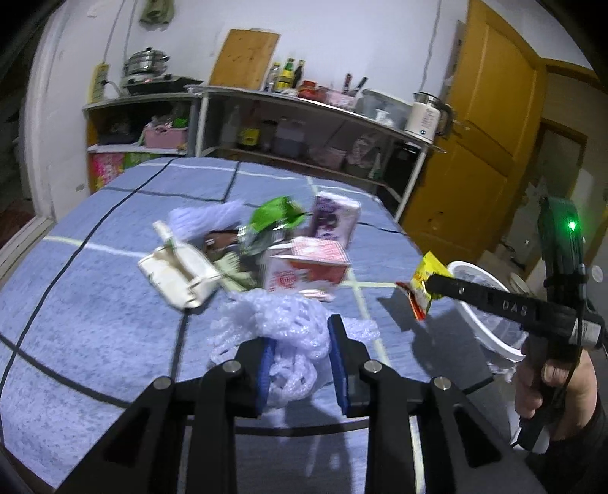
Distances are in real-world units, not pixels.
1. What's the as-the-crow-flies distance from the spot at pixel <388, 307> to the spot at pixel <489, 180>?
1.461m
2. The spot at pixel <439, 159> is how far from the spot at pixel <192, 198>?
1.231m
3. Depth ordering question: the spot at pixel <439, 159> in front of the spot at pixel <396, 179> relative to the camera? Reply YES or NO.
YES
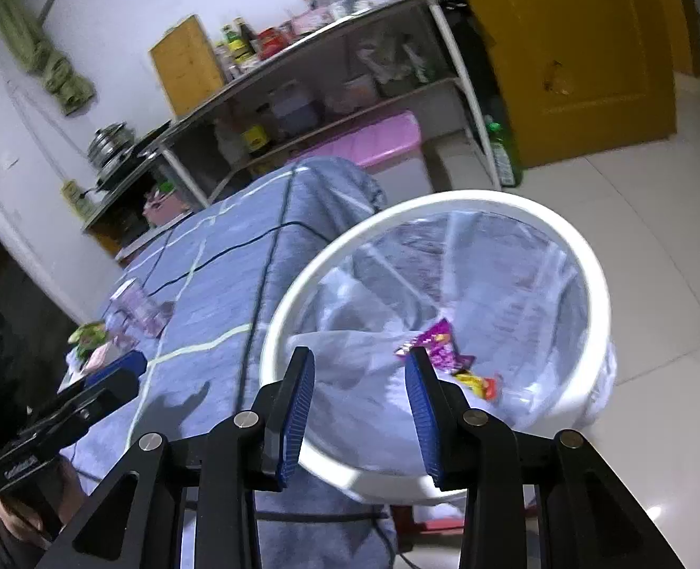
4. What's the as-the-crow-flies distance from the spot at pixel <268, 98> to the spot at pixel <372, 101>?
0.413m
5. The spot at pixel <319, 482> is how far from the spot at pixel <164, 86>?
1.625m
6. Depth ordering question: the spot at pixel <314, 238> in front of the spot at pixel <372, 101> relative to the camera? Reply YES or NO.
YES
